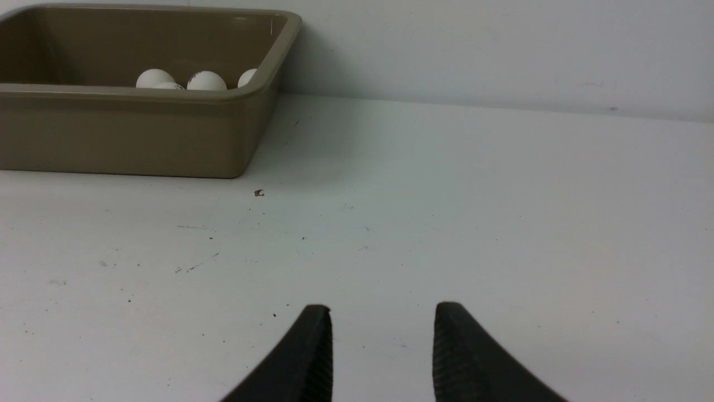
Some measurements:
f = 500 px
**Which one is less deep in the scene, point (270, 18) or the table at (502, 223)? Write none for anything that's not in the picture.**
The table at (502, 223).

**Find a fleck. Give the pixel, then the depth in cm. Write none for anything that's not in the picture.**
(259, 194), 42.5 centimetres

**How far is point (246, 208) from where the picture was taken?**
Roughly 40.7 centimetres.

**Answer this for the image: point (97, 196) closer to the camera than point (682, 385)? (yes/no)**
No.

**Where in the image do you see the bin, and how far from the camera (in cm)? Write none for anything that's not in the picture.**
(123, 133), 40.0 centimetres

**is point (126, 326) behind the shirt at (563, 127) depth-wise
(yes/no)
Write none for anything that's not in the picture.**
none

